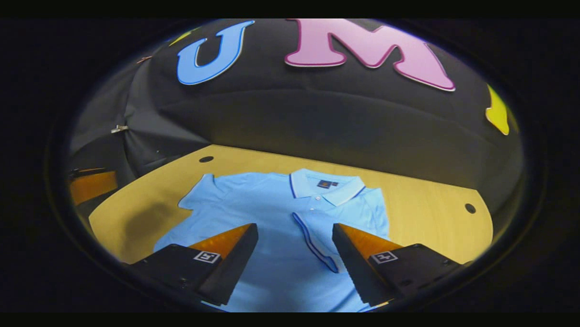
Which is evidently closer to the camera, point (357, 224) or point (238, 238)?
point (238, 238)

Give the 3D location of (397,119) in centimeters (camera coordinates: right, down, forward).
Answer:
(24.7, -12.5, 24.7)

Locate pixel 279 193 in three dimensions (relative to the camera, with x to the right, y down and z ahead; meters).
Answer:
(-0.024, 0.076, 0.326)

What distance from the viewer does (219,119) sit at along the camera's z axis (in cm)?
44.9

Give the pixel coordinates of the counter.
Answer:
(429, 211)

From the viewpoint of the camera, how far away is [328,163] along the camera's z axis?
438mm

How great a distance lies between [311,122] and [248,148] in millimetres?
285

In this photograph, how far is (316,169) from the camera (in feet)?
1.355

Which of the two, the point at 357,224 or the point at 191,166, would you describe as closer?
the point at 357,224

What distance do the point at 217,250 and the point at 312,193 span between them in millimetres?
263

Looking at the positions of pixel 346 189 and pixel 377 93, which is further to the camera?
pixel 346 189

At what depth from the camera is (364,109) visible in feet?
0.893

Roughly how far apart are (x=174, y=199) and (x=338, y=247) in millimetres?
470

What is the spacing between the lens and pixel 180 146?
0.527 m

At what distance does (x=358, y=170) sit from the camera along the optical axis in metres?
0.397

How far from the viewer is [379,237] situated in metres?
0.091

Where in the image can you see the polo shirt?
(275, 206)

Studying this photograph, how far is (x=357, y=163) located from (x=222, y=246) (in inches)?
15.98

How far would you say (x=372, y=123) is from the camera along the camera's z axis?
288 millimetres
